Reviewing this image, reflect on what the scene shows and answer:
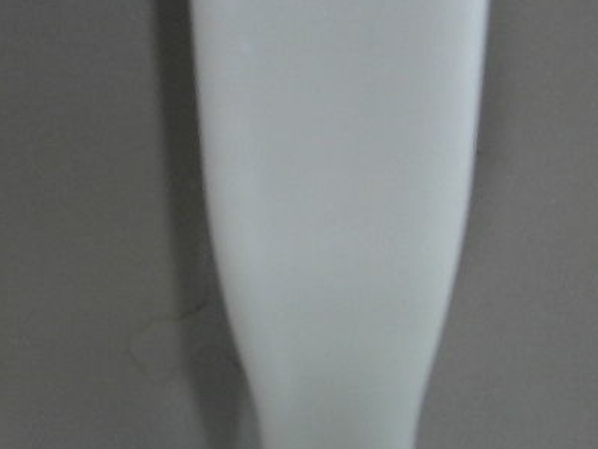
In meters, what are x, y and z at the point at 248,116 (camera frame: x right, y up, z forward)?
(-0.011, 0.023, 0.151)

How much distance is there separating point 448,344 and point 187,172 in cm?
8.5

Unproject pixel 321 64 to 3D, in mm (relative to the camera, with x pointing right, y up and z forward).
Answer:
(5, 34, 149)

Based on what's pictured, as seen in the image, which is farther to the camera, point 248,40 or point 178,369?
point 178,369

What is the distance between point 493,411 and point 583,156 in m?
0.075

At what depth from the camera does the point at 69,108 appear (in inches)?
6.45

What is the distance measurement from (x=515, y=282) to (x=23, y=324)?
12.9cm

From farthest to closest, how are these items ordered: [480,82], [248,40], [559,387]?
[559,387] → [480,82] → [248,40]

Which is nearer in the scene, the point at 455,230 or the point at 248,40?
the point at 248,40

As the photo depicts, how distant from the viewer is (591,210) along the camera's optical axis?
0.617 ft

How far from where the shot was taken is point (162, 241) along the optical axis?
17.5cm

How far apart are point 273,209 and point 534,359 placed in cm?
9.3

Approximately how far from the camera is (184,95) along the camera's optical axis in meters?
0.167

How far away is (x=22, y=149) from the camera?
165mm

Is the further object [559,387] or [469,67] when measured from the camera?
[559,387]

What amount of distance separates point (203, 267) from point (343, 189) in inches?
1.78

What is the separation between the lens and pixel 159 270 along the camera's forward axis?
0.177m

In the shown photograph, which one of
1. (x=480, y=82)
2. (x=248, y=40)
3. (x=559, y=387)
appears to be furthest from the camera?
(x=559, y=387)

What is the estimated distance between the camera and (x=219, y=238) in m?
0.159

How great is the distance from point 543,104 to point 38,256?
13.1cm

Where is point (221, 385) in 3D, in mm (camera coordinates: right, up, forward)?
(-21, -44, 188)

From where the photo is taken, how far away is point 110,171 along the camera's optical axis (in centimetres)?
16.9

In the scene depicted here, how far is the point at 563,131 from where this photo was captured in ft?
0.594
